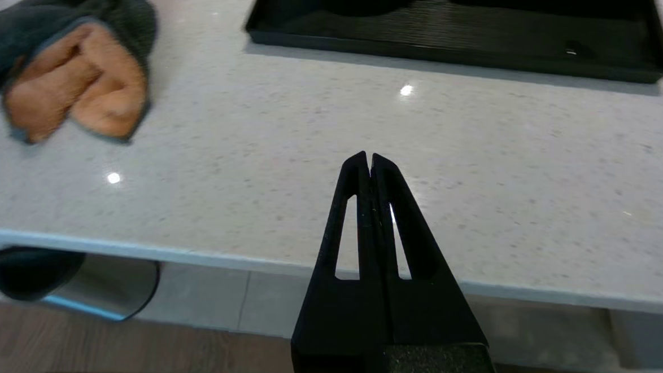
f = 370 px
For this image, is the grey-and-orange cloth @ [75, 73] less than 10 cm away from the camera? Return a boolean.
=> false
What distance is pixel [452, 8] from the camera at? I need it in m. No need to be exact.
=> 0.35 m
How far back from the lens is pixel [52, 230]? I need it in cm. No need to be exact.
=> 28 cm
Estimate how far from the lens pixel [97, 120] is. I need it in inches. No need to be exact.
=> 12 in
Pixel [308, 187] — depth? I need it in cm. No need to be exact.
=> 28 cm
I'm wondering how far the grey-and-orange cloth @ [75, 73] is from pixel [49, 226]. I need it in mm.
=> 131 mm
